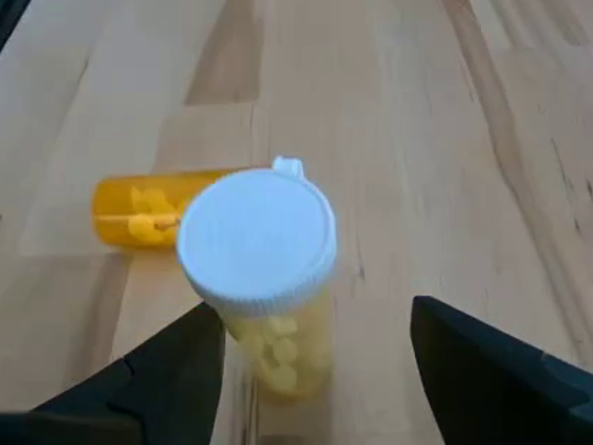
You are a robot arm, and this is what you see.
(1) Say whether the spot at pixel x=430, y=42 sits closer to the lens than the spot at pixel x=293, y=267 does.
Solution: No.
(2) quick check: the spot at pixel x=487, y=220 or the spot at pixel x=210, y=401 closer to cam?
Solution: spot at pixel x=210, y=401
(3) Could you estimate how far the spot at pixel x=516, y=348 is from the camera? Answer in m. Number only.
Solution: 0.079
(4) What's the range from the camera to the spot at pixel x=157, y=50? Answer in m. Number only.
Solution: 0.214
(5) From the camera, how far is the spot at pixel x=254, y=27? Answer in m. Number only.
Solution: 0.218
